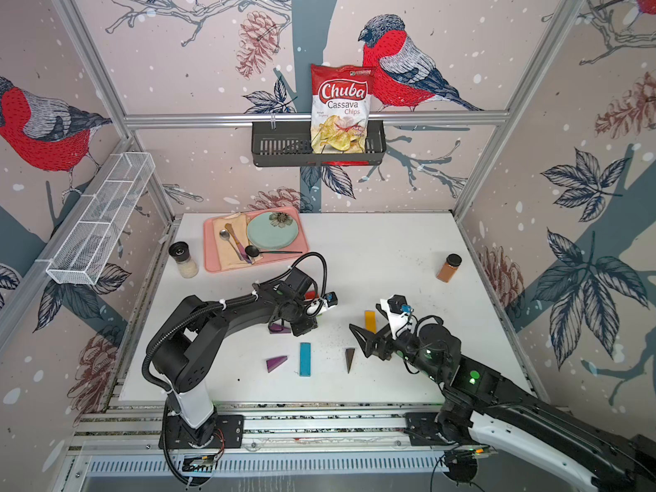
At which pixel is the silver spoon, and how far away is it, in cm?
(225, 233), 114.5 cm
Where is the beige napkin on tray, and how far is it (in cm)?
(229, 260), 107.8 cm
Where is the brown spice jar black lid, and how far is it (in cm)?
(445, 274), 99.1 cm
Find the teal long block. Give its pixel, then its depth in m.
(304, 348), 0.877 m
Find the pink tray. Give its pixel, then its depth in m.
(243, 237), 1.138 m
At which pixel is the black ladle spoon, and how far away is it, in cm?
(251, 251), 108.8 cm
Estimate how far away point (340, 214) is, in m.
1.266
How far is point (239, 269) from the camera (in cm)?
105.7
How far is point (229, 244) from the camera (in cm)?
113.0
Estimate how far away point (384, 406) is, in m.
0.807
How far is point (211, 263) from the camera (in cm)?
107.2
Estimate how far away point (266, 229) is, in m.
1.169
